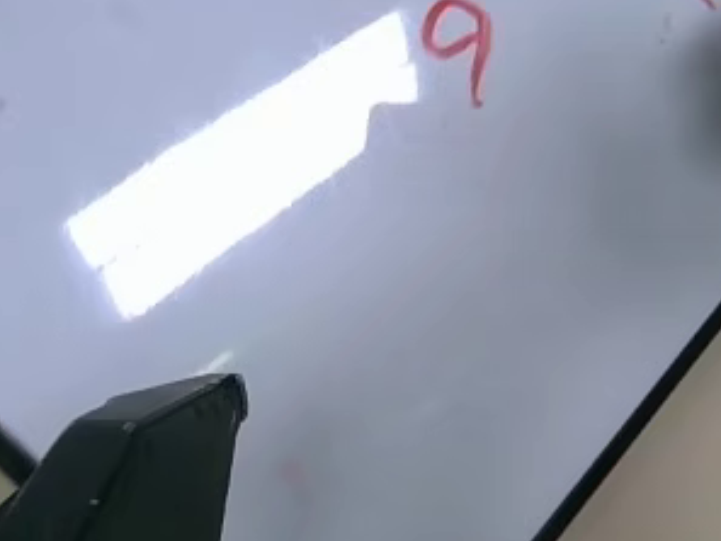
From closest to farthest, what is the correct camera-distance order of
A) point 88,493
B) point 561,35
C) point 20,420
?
point 88,493 → point 20,420 → point 561,35

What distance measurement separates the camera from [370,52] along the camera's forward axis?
216 mm

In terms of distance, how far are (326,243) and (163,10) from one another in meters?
0.056

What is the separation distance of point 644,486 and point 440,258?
7.0 centimetres

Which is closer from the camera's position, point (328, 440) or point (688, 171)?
point (328, 440)

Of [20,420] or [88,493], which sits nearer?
[88,493]

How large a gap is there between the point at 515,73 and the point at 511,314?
6.0cm

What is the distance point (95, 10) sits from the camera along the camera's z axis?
19.5 cm

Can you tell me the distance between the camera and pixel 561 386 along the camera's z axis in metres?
0.210

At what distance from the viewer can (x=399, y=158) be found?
0.695 ft

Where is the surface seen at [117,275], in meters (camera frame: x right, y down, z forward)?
(-0.044, 0.001, 0.183)

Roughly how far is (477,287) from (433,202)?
0.068 ft

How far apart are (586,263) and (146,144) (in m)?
0.100

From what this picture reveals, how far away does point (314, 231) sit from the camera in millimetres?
200

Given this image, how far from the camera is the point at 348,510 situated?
0.184 m

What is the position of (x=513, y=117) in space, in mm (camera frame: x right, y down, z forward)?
(36, -36, 226)

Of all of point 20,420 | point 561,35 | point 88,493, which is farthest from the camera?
point 561,35

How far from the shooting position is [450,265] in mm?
209

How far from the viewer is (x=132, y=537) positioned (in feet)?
0.244

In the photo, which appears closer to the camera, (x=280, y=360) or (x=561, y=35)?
(x=280, y=360)

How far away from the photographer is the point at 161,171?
192mm

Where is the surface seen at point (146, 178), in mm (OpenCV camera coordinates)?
(-40, -17, 190)

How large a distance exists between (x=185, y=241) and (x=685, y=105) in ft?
0.447
